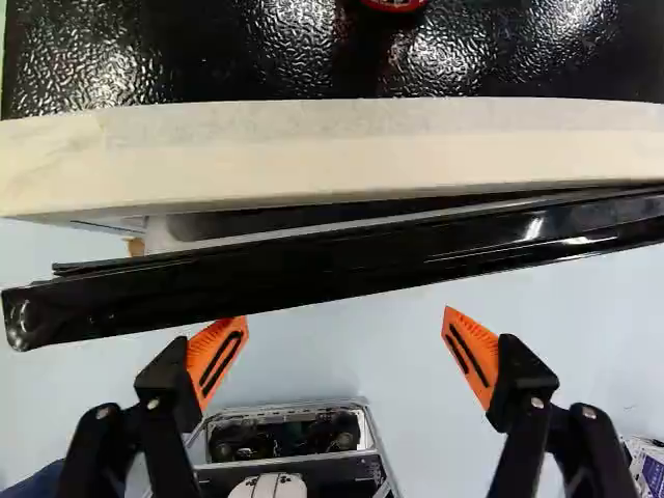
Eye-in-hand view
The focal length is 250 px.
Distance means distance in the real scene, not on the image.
point-to-point distance pixel [361, 336]–pixel [280, 375] ... 324 millimeters
range to pixel [165, 416] ... 100 millimeters
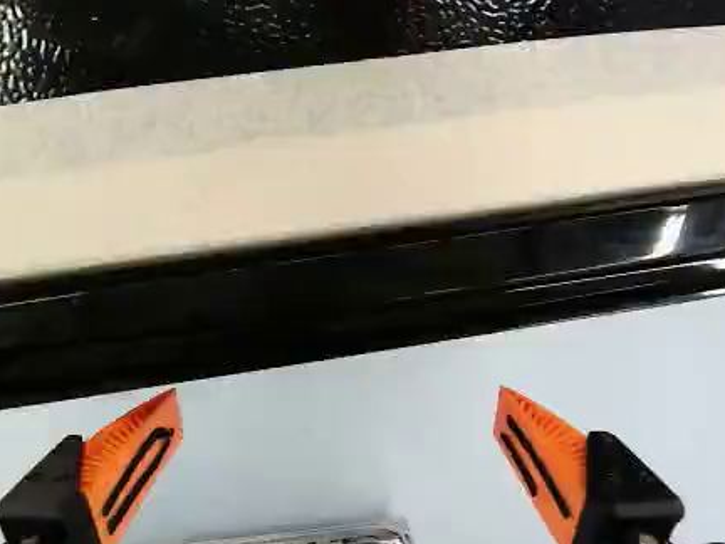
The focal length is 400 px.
point-to-point distance pixel [660, 504]–pixel [490, 27] ... 151 millimeters
range to pixel [613, 274] ... 144 millimeters
